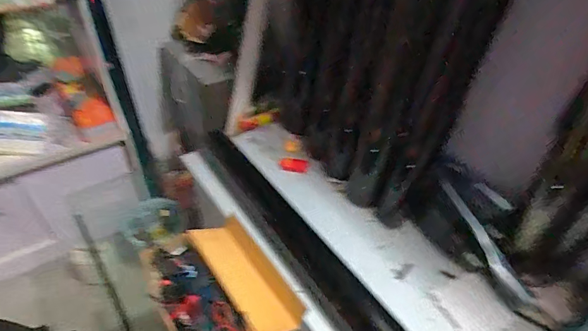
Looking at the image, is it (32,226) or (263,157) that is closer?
(263,157)

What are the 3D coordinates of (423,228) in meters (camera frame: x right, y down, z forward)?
(0.377, 0.182, 1.048)

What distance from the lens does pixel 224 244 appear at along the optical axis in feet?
3.301

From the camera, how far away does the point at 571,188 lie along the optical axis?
832 millimetres

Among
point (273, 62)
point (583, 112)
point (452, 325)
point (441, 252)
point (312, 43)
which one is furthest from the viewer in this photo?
point (273, 62)

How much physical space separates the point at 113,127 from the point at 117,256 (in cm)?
56.0

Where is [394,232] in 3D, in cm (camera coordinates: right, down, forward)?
(30.0, 20.0, 108.2)

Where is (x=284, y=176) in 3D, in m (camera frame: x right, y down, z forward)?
(-0.034, 0.039, 1.258)

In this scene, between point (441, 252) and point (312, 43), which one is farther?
point (312, 43)

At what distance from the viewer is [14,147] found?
1344mm

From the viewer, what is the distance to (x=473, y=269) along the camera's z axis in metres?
0.968

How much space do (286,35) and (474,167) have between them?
746 millimetres

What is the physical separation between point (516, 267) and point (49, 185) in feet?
5.230

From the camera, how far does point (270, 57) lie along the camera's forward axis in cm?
137.4

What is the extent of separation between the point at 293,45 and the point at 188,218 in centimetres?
97.6

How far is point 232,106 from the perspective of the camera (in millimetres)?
1611

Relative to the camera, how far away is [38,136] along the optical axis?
4.744ft

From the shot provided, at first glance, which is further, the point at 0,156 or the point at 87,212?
the point at 87,212

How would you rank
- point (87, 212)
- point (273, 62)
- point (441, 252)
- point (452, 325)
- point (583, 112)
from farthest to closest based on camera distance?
point (87, 212) → point (273, 62) → point (441, 252) → point (452, 325) → point (583, 112)

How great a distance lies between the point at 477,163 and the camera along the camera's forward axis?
0.962m

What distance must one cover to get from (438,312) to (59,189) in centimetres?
139.3

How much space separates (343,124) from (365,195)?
26.6 centimetres

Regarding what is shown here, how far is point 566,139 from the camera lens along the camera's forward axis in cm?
82.1
